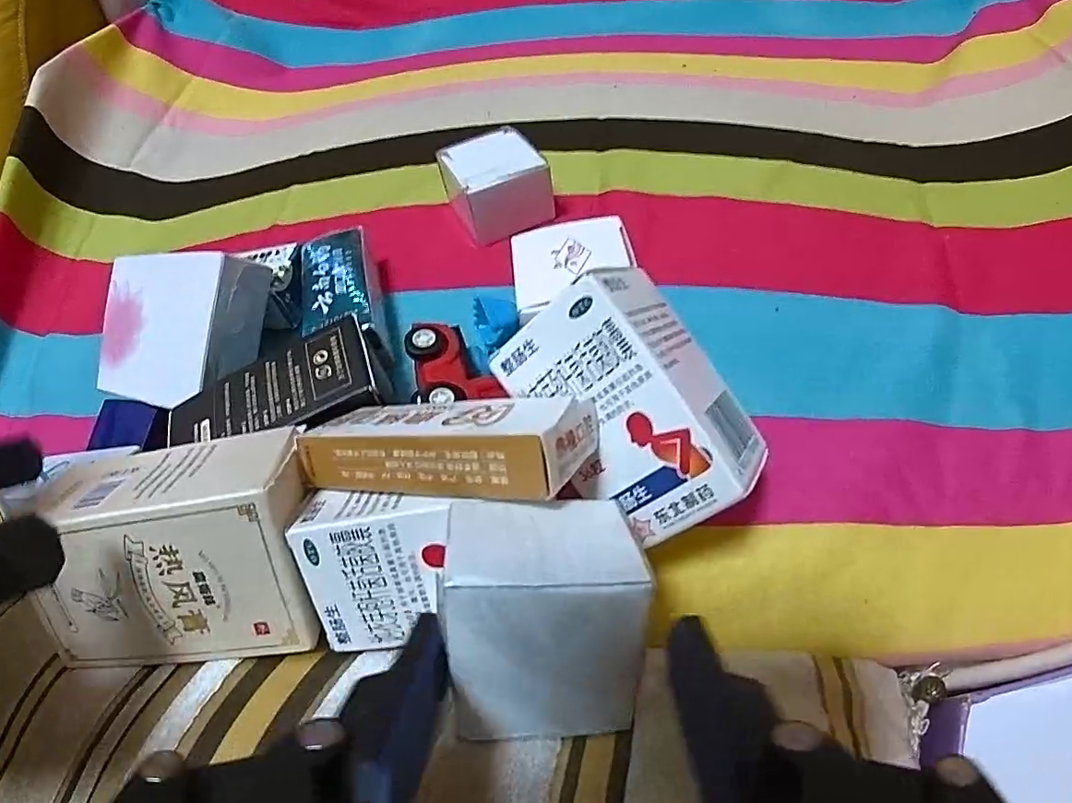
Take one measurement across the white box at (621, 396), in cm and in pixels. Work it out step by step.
Real span ~ 6.7 cm
Edge pixels: (554, 301), (707, 518)
Apparent span = sqrt((707 - 554)**2 + (518 - 301)**2) = 266 px
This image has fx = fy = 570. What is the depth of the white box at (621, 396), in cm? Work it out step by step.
Distance from the camera = focal length * real span / apparent span = 570 * 6.7 / 266 = 14.4 cm
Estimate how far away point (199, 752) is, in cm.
10.8
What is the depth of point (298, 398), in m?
0.170
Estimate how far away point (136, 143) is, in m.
0.312
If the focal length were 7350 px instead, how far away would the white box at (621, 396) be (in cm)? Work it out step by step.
Distance from the camera = focal length * real span / apparent span = 7350 * 6.7 / 266 = 185.1 cm
